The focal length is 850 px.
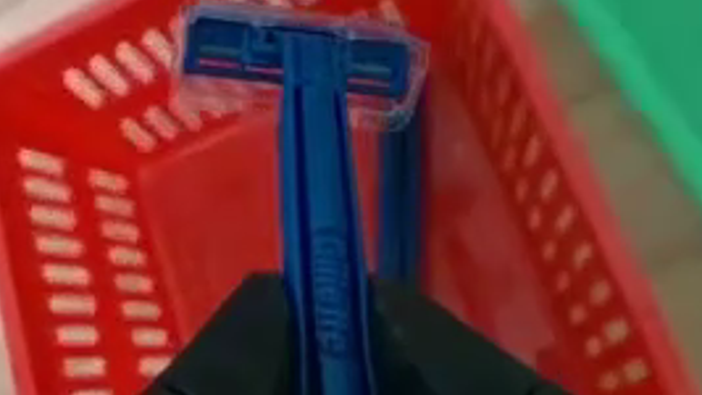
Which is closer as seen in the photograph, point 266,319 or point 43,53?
point 266,319

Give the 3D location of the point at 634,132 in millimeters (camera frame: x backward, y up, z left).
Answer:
(-198, 15, -62)

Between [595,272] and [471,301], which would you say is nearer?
[595,272]

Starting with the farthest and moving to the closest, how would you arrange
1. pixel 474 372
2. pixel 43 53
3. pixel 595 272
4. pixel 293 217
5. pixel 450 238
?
1. pixel 450 238
2. pixel 43 53
3. pixel 595 272
4. pixel 293 217
5. pixel 474 372

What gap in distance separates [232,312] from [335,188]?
2.6cm

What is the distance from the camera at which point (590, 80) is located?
20.3 cm

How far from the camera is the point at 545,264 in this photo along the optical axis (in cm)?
18.3

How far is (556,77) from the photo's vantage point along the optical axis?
20.5cm

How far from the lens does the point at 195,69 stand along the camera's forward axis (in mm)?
131

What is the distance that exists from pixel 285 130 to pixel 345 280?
2.7cm

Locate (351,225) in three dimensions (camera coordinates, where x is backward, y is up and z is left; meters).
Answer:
(-0.108, -0.003, 0.000)

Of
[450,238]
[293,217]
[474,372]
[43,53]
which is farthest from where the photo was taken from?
[450,238]

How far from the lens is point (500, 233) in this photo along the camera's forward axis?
0.651 ft

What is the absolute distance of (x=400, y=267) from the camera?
0.19m

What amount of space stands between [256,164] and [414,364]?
14.1 cm

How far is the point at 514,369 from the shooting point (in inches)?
3.11

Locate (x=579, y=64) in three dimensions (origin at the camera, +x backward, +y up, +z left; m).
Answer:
(-0.204, 0.031, -0.052)

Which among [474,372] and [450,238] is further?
[450,238]

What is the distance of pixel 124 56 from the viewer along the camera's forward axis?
0.19m

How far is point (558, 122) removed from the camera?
0.476ft

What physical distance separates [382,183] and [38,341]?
0.08 m

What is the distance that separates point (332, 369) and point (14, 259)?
4.05 inches

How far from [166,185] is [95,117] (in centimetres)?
2.9
